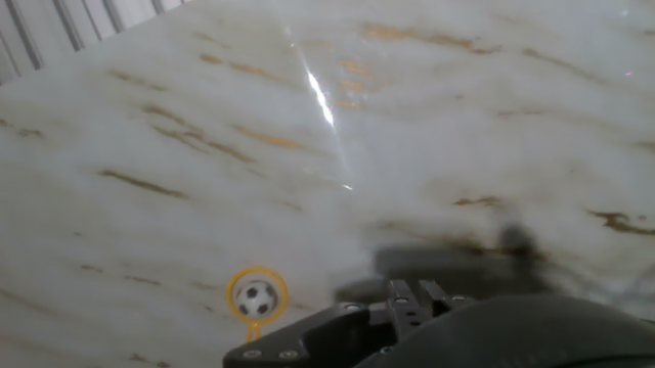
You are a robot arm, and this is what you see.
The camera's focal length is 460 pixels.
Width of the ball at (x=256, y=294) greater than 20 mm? Yes.
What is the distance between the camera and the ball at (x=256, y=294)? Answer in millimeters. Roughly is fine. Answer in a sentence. From the look of it, the ball at (x=256, y=294) is 431 mm from the camera.
